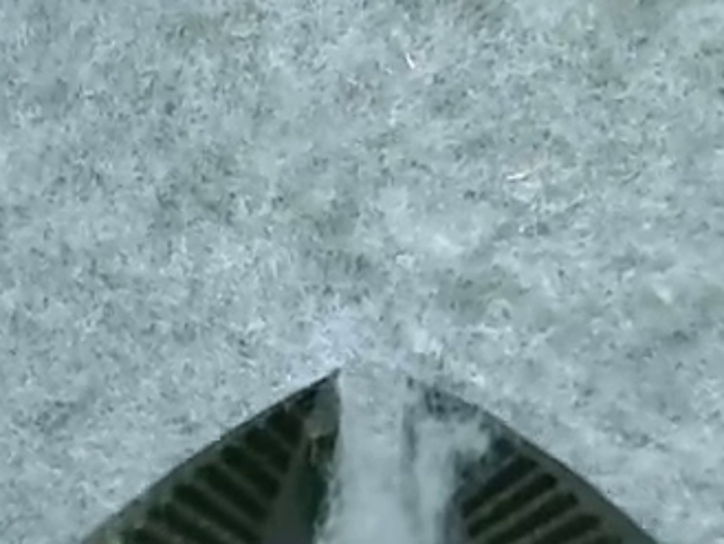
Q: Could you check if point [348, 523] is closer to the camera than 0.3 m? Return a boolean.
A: True
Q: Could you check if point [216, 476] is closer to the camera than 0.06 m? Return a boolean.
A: False
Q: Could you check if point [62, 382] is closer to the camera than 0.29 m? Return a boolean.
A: True
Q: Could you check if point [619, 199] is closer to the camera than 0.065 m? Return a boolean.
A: False
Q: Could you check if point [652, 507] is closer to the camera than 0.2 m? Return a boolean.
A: True
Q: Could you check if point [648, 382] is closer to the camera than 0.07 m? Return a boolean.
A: False
